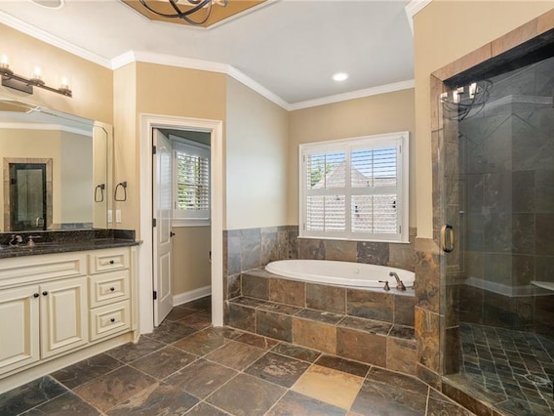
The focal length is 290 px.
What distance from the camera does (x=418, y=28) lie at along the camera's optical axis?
206cm

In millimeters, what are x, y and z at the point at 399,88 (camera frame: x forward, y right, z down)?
(3319, 1403, -1373)

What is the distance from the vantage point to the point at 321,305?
2.63 m

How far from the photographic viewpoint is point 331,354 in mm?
2330

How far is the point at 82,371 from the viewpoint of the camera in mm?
2055

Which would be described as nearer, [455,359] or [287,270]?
[455,359]

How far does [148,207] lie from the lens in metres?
2.69

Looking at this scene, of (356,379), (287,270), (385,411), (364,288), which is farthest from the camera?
(287,270)

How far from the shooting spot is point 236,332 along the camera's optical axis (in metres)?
2.75

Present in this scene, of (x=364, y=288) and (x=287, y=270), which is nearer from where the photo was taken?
(x=364, y=288)

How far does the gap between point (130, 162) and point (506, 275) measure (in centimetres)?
360

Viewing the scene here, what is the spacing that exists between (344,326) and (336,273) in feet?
3.94

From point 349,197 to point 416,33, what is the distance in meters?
1.89

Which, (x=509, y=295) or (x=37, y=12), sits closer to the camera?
(x=37, y=12)

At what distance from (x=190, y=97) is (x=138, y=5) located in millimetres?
854

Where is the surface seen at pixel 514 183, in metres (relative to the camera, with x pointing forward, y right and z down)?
(2.53, 2.06, -0.22)

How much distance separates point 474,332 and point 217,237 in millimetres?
2333

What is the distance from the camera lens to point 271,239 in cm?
360

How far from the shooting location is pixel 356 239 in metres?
3.53

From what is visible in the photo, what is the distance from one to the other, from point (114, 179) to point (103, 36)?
4.05 ft

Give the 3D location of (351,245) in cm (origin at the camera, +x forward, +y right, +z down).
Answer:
(354, 91, 46)

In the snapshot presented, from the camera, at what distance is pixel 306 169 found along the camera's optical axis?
391cm

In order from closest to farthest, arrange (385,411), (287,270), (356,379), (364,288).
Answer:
(385,411)
(356,379)
(364,288)
(287,270)
